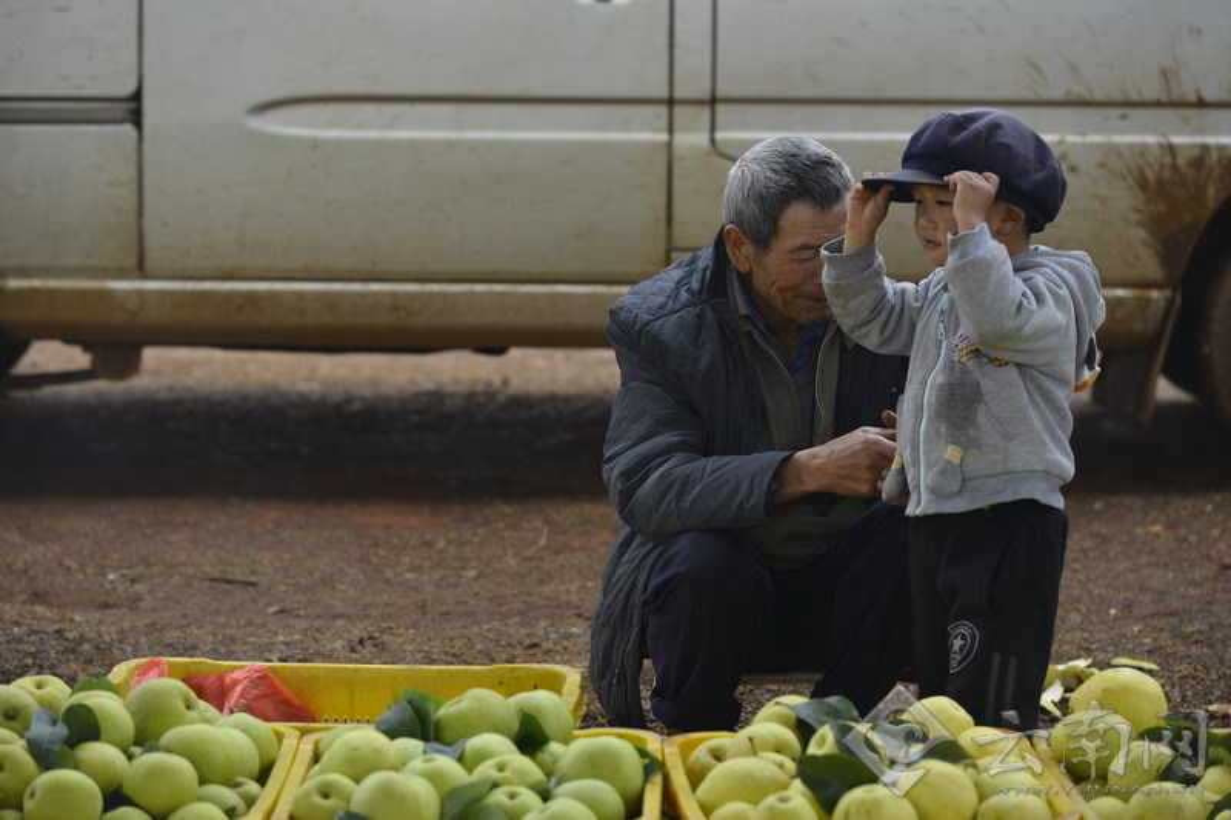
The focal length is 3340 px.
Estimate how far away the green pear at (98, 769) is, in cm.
475.0
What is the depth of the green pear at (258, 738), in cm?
511.7
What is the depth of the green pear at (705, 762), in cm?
510.9
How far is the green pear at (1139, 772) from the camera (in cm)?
503.1
